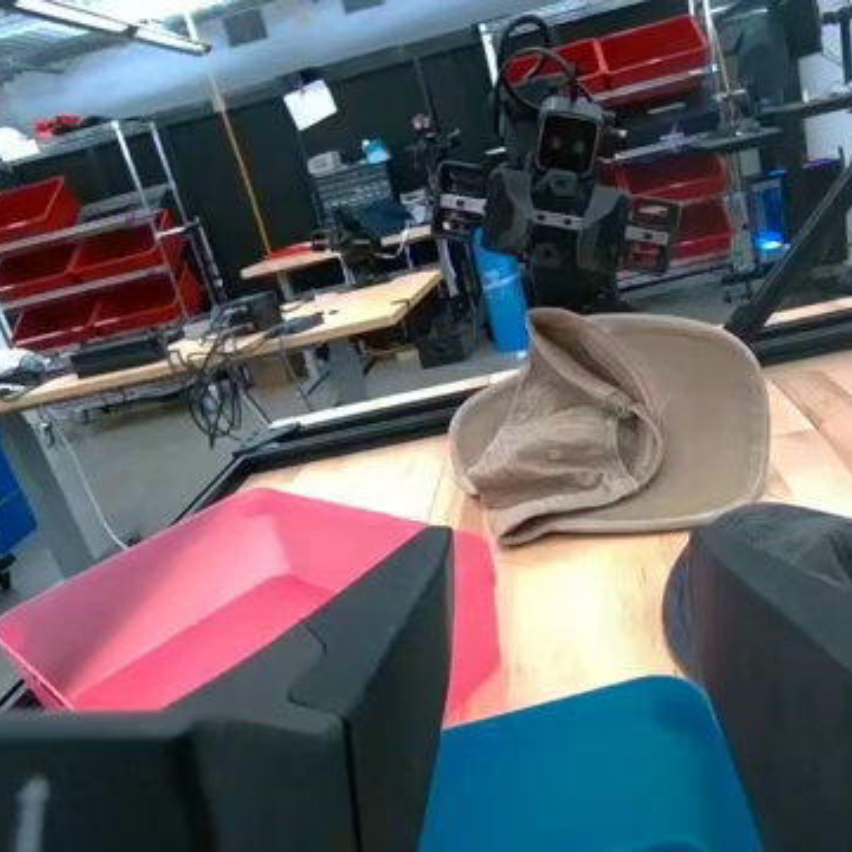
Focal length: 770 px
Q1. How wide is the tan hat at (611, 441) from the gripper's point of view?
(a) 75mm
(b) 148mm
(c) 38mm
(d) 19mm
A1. (b)

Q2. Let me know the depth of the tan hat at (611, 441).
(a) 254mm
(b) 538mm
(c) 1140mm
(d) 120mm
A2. (b)

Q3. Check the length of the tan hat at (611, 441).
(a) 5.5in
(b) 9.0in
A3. (b)

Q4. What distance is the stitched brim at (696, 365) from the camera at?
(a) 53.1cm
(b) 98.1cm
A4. (a)

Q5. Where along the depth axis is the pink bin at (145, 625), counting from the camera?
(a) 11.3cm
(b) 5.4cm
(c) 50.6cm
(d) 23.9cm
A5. (c)

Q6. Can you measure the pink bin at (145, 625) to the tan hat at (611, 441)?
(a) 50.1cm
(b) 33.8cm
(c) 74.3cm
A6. (b)

